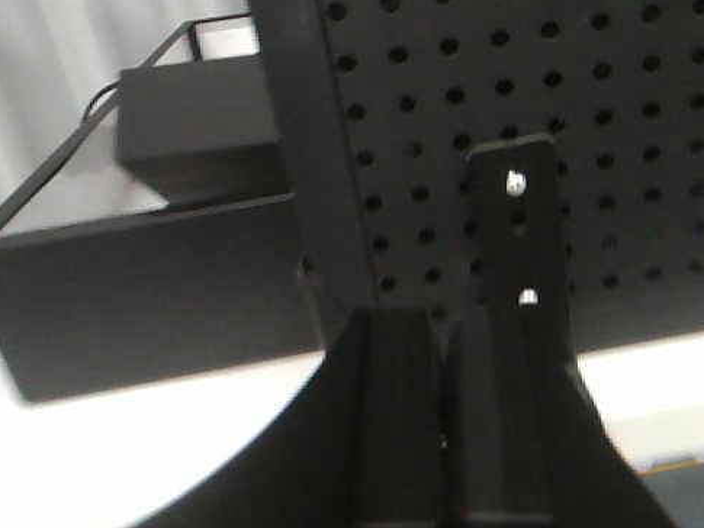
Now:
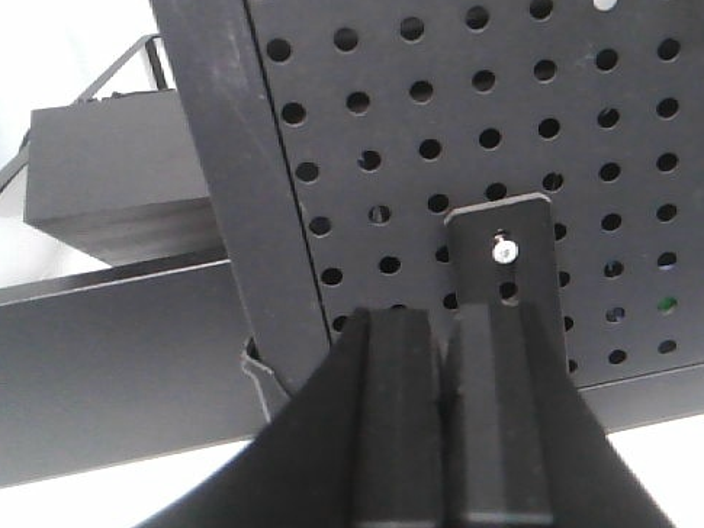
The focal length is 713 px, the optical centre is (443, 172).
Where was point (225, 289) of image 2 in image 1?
[281, 222]
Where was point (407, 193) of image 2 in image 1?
[436, 133]
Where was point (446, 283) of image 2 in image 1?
[466, 211]
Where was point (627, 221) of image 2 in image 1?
[618, 161]
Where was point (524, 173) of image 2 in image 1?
[532, 117]
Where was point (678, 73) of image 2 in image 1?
[659, 34]
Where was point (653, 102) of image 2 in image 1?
[639, 58]
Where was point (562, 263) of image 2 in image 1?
[563, 196]
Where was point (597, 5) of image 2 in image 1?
out of view
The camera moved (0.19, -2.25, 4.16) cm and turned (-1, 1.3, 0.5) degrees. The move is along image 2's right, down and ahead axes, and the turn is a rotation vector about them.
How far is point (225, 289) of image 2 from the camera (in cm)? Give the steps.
Match in image 1: (281, 222)
Lens distortion: small
Corrected for the turn = (281, 222) rotated by (1, -1.3, -0.5) degrees = (264, 211)
Shift in y = 211 - 289 = -78 px
Pixels from centre = 211 - 172 = 39 px
Depth = (focal length * move down - pixels from centre * move ahead) / shift = (713 * (-2.25) - 39 * 4.16) / (-78) = (-1604.25 - 162.24) / (-78) = -1766.49 / (-78) = 22.6 cm
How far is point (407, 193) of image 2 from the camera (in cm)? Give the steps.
Match in image 1: (436, 133)
Lens distortion: small
Corrected for the turn = (436, 133) rotated by (1, -1.3, -0.5) degrees = (419, 121)
Shift in y = 121 - 193 = -72 px
Pixels from centre = 121 - 172 = -51 px
Depth = (focal length * move down - pixels from centre * move ahead) / shift = (713 * (-2.25) - (-51) * 4.16) / (-72) = (-1604.25 - (-212.16)) / (-72) = -1392.09 / (-72) = 19.3 cm
